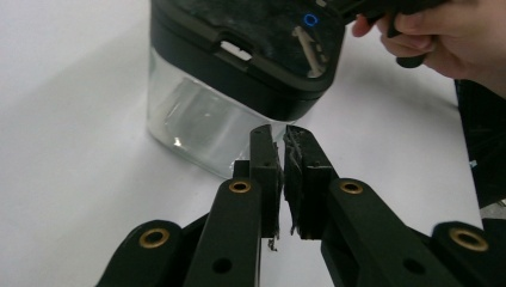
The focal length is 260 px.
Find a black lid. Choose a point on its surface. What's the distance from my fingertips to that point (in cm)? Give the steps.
Where the fingertips would meet: pixel (276, 148), depth ~ 11.2 cm
Black lid: pixel (285, 31), depth ~ 9.7 cm
Forward = object depth - fingertip depth = 9.7 - 11.2 = -1.5 cm
Right of the fingertips ~ 0.2 cm
Down from the fingertips ~ -4.4 cm
Distance = sqrt(forward**2 + right**2 + down**2) = sqrt((-1.5)**2 + 0.2**2 + (-4.4)**2) = 4.7 cm
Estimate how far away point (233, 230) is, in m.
0.056
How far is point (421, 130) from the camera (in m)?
0.260
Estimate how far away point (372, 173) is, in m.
0.203
